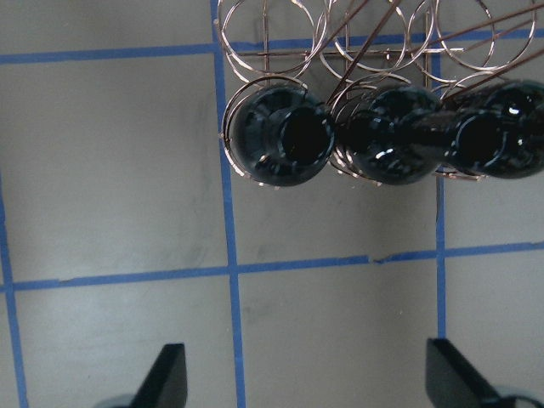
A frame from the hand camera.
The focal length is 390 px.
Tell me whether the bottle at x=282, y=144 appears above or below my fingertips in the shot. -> Above.
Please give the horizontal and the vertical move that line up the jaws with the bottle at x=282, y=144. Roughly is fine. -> 0.01 meters to the left and 0.08 meters up.
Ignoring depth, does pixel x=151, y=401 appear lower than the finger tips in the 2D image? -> Yes.
